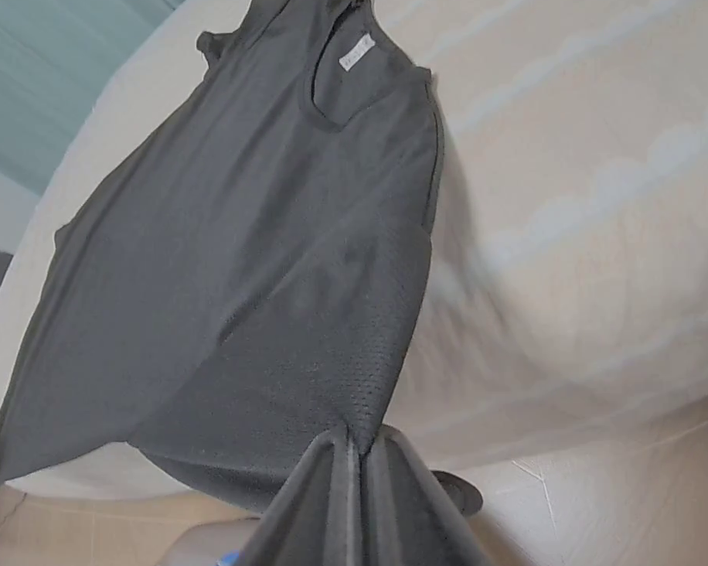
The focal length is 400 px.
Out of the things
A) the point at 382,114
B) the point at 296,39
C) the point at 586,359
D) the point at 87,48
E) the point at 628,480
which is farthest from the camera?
the point at 87,48

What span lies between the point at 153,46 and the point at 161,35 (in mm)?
42

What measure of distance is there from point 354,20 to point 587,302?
0.938 feet

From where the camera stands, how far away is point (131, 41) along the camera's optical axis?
4.917 ft

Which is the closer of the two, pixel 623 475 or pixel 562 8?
pixel 562 8

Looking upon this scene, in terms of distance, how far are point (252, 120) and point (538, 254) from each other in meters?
0.257

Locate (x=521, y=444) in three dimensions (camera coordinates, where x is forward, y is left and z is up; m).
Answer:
(0.232, -0.102, -0.101)

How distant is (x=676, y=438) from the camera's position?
1.264ft

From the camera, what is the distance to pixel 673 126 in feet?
0.414

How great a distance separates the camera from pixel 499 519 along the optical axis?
0.476m

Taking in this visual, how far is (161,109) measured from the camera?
0.561 metres

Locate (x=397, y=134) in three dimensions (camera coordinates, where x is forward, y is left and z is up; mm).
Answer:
(198, -23, 77)

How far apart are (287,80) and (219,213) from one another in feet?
0.419

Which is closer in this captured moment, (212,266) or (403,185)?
(403,185)

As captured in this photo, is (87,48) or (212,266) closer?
(212,266)

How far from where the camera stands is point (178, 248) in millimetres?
305

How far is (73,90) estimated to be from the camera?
1.660 m

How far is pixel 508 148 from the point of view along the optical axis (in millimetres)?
170

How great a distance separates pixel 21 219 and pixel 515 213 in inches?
113.56

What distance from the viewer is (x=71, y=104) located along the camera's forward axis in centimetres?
172.9

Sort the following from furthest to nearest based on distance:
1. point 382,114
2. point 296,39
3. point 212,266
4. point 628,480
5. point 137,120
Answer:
point 137,120 > point 628,480 > point 296,39 > point 212,266 > point 382,114

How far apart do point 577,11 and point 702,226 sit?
139mm

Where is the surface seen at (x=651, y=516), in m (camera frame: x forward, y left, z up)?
(0.370, -0.338, -0.280)
